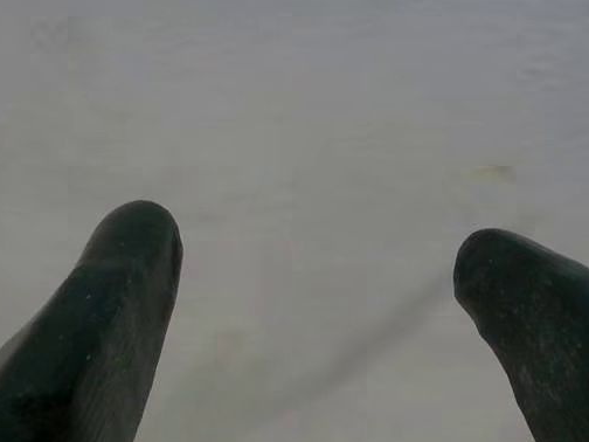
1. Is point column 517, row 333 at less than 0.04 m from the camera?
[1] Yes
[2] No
[2]
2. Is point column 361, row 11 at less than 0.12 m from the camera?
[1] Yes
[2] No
[2]
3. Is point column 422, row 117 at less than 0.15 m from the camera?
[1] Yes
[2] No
[2]
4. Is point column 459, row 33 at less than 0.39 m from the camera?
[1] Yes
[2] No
[1]
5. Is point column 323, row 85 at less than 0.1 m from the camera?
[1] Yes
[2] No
[2]
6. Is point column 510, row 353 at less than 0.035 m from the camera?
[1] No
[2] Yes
[1]
